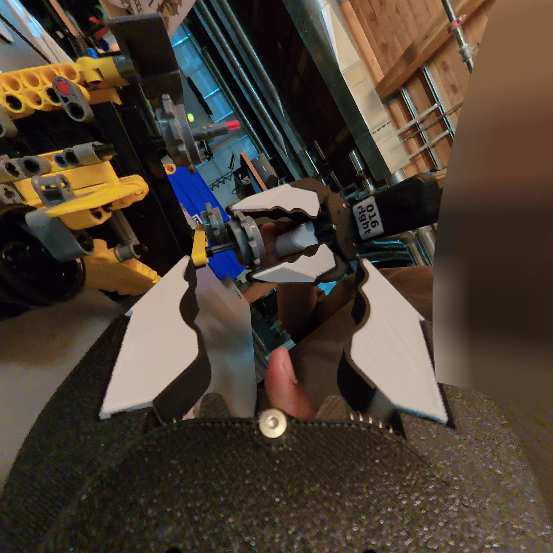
Input: What's the z-distance of pixel (172, 130) from the camera, in centimetres?
Output: 11.7 cm.
Input: What's the z-distance of pixel (104, 372) from the camera, in centimetres?
Output: 6.7 cm.
Input: What's the z-distance of pixel (341, 52) from the camera, in centimetres?
Output: 230.2 cm.
Input: What's the z-distance of pixel (256, 208) from the camera, in centimetres?
Output: 15.9 cm.
